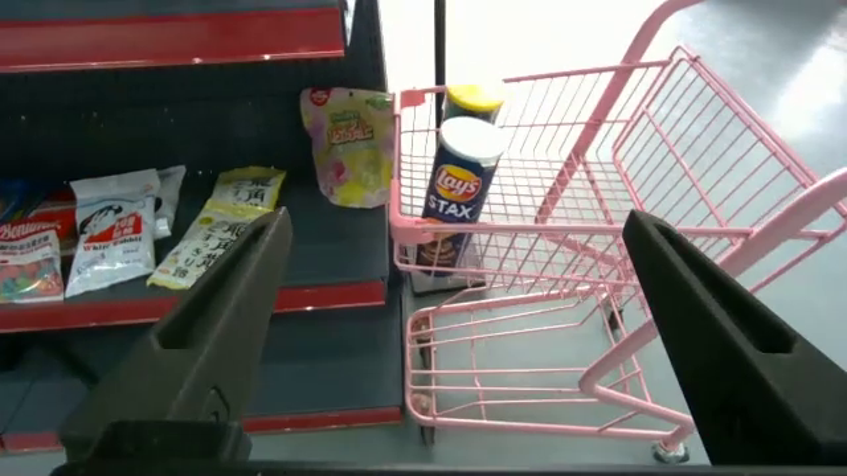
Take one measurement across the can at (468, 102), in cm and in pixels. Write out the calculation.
Real span ≈ 6.5 cm
Edge pixels: (445, 102), (502, 102)
Span in the image = 502 - 445 = 57 px
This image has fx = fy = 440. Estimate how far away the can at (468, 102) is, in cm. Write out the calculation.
Distance = focal length * real span / span in the image = 440 * 6.5 / 57 = 50.2 cm
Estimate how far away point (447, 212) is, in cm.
48.5
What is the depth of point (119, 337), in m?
1.076
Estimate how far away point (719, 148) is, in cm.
179.5
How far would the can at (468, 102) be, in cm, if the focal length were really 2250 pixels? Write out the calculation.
Distance = focal length * real span / span in the image = 2250 * 6.5 / 57 = 256.6 cm
